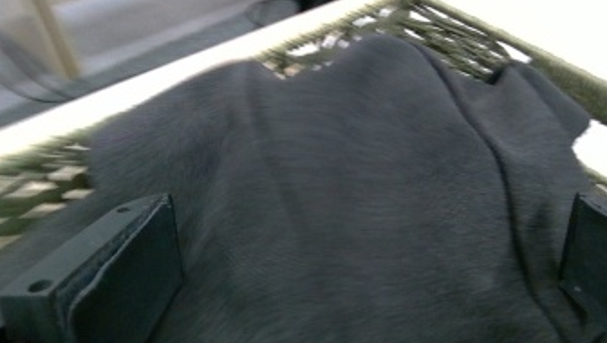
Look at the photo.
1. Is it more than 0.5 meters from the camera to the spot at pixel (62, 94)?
yes
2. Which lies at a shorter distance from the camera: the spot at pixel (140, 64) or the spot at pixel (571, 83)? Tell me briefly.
The spot at pixel (571, 83) is nearer the lens.
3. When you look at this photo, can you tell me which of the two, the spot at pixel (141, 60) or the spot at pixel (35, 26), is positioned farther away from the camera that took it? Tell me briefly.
The more distant is the spot at pixel (141, 60).
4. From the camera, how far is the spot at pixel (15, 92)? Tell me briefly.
Around 1.2 meters.
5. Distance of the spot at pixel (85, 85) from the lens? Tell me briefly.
Looks like 1.3 meters.
